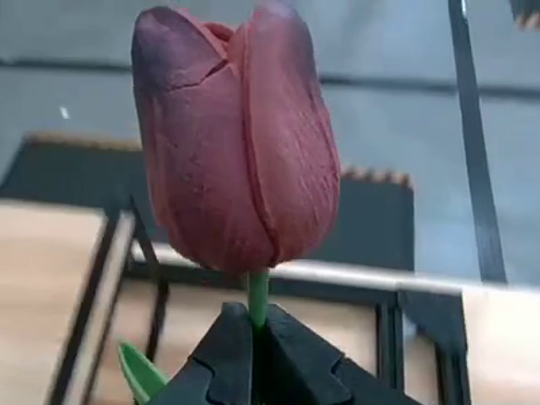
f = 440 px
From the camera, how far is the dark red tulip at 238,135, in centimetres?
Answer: around 7.2 cm
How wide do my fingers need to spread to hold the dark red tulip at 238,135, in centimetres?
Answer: around 3.4 cm
